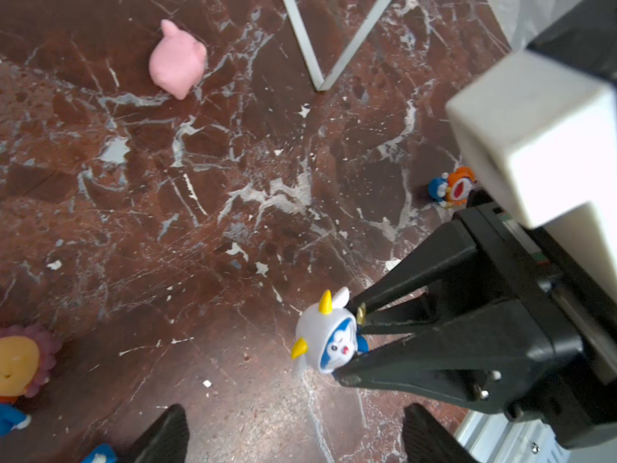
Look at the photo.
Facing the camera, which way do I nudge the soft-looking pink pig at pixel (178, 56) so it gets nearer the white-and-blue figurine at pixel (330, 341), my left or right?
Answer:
left
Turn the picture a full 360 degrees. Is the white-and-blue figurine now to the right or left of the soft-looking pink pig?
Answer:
right
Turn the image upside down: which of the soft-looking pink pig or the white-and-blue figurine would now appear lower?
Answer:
the soft-looking pink pig
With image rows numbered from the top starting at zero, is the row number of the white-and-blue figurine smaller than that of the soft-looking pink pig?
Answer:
no
